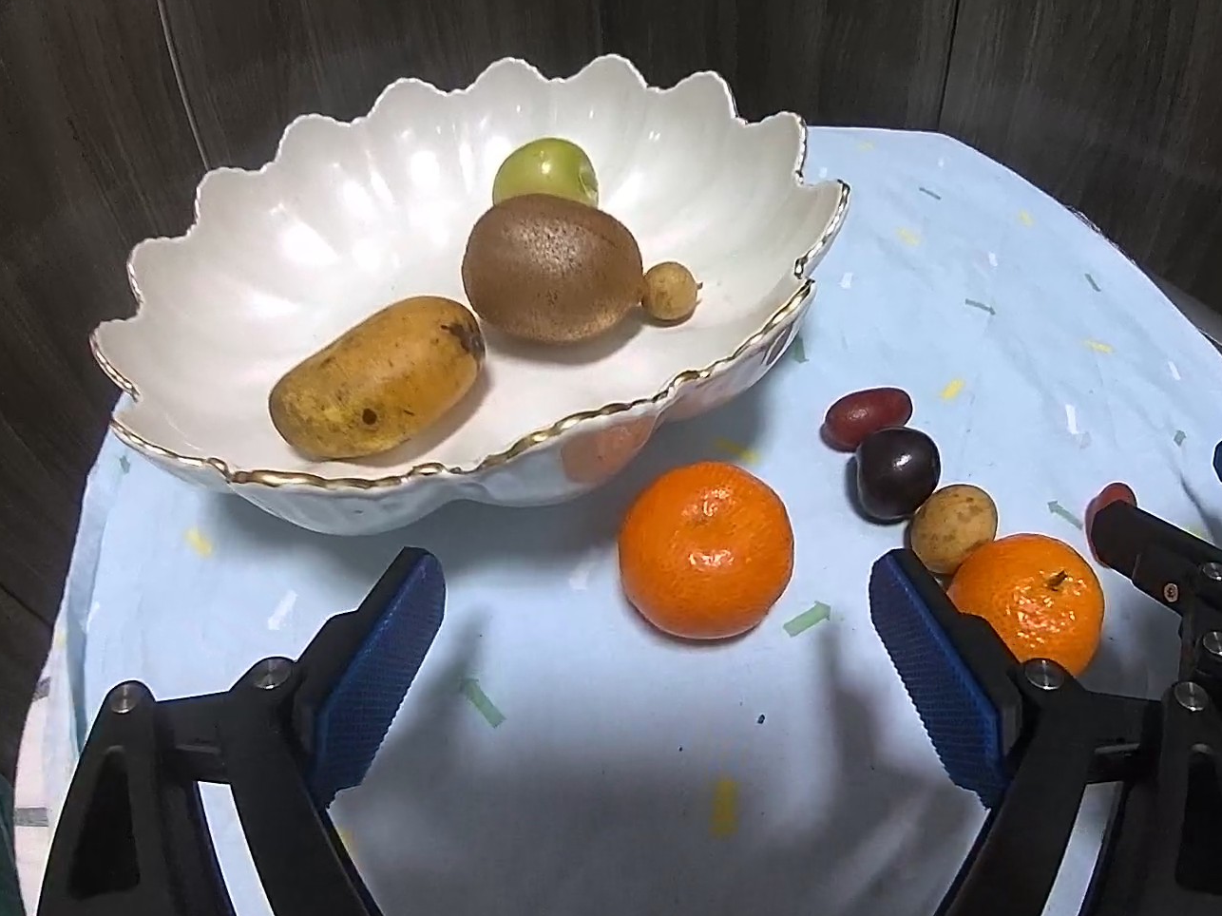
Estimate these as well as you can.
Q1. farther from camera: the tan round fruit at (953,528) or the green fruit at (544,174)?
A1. green fruit

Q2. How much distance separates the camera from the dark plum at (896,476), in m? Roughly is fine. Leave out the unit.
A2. 0.16

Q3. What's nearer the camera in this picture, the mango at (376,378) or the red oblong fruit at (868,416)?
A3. mango

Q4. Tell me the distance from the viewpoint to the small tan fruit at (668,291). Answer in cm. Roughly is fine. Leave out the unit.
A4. 21

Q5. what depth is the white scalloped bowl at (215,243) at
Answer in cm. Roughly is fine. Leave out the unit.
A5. 21

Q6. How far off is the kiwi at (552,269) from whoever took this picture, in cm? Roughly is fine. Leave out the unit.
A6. 18

